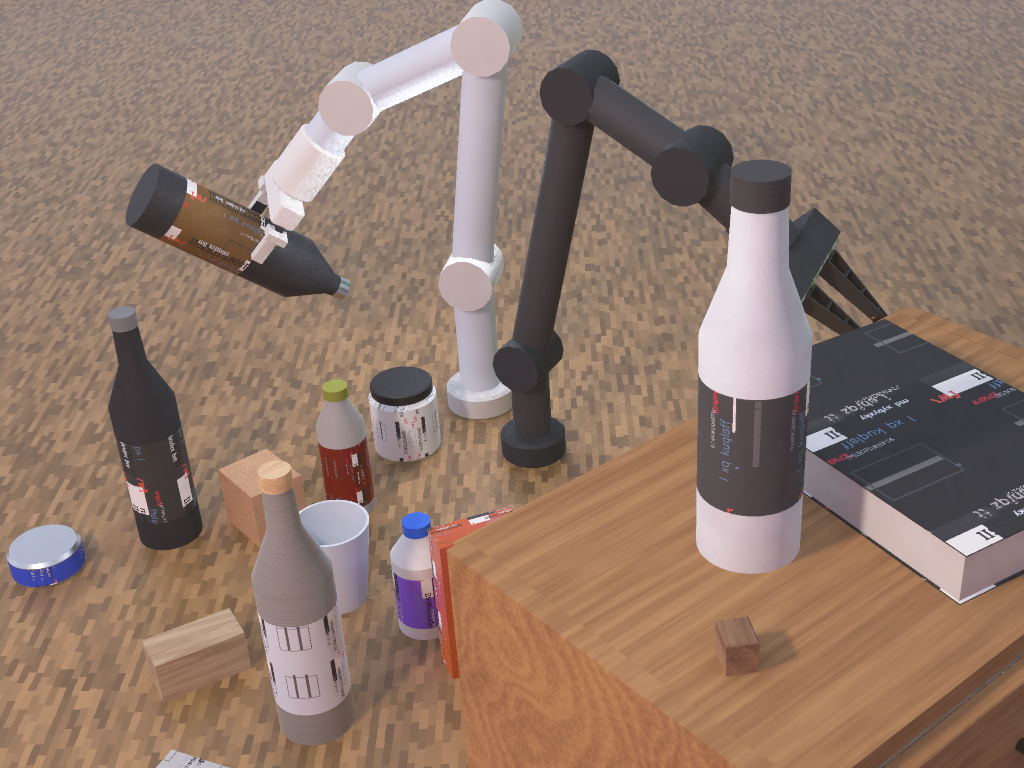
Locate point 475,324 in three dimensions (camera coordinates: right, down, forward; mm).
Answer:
(-48, -78, 1788)

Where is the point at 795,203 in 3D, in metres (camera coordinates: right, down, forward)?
(0.503, -0.320, 2.413)

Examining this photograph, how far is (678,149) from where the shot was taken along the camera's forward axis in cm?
136.1

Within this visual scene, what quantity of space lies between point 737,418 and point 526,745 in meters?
0.247

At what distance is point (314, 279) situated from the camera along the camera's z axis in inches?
72.62

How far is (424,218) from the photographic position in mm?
2451

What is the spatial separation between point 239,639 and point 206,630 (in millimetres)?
37

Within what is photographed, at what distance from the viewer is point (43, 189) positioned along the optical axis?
2.687m

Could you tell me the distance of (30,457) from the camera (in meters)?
1.828

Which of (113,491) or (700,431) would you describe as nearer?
(700,431)

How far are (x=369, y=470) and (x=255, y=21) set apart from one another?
2.362 m

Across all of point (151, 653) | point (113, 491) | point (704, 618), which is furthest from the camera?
point (113, 491)

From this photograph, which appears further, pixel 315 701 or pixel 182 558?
pixel 182 558

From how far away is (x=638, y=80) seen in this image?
305.8 cm

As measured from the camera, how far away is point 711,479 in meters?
0.753

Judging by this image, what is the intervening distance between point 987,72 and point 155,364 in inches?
76.32

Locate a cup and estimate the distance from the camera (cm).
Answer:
(344, 555), 145.8 cm

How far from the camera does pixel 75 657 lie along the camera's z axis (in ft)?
4.824
